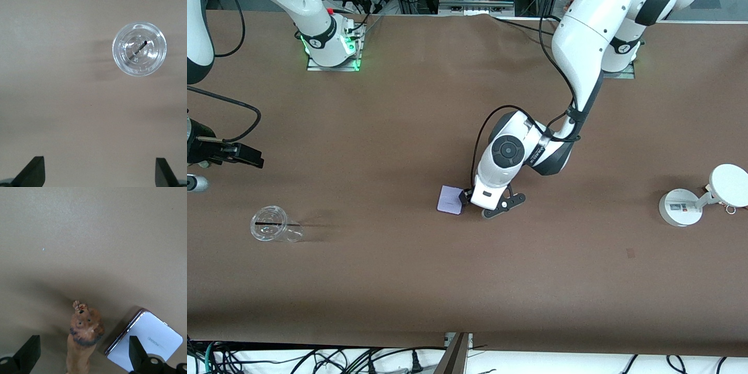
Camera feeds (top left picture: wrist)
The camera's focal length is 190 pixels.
The distance separating the surface at (162,5) and the surface at (111,181) is roughly 51.3 centimeters.
The distance separating the surface at (28,65) and the surface at (173,181) is roughly 48.4 centimeters.
The distance separating the surface at (161,69) and the surface at (59,186) is roughly 46.7 centimeters.
From the lens, the surface at (28,65) is about 52.1 centimeters away.
Between the surface at (111,181) and the surface at (21,19), the one closer to the camera is the surface at (21,19).
Of the surface at (173,181) and the surface at (161,69), the camera is farther from the surface at (161,69).
The z-distance from the camera to the surface at (162,5) is 43.9 centimeters.
The distance between the camera and the surface at (59,186) comes out to 59.9 centimeters.
